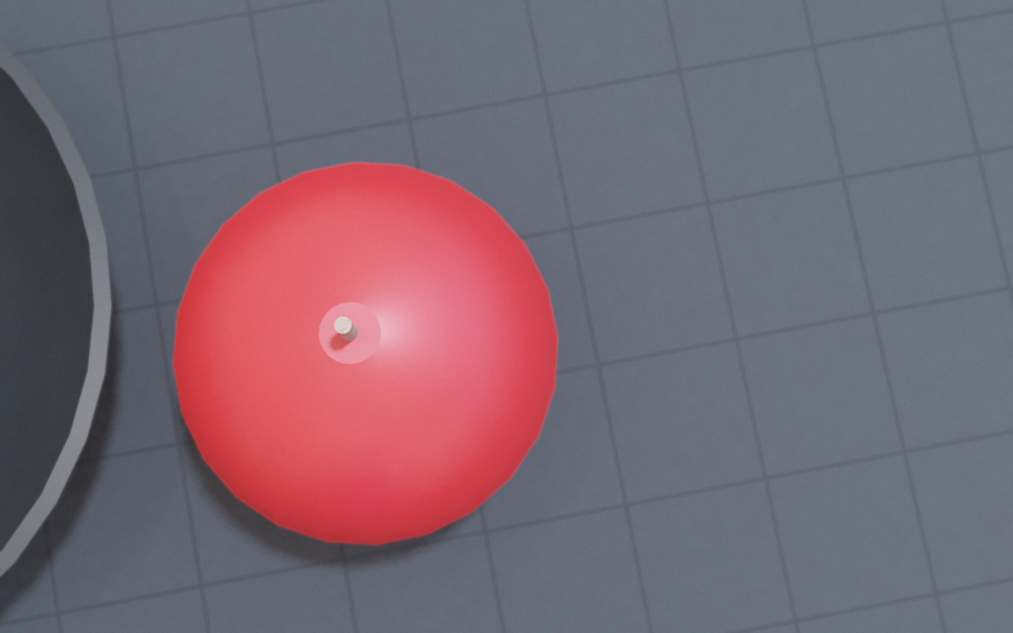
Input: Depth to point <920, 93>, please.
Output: 28.4 cm.
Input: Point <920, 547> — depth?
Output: 27.2 cm.
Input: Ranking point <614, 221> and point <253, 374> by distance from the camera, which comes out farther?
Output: Point <614, 221>.
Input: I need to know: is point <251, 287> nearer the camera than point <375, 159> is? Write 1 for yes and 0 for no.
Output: 1
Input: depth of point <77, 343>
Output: 25.1 cm.
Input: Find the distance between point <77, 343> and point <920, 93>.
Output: 17.3 cm.
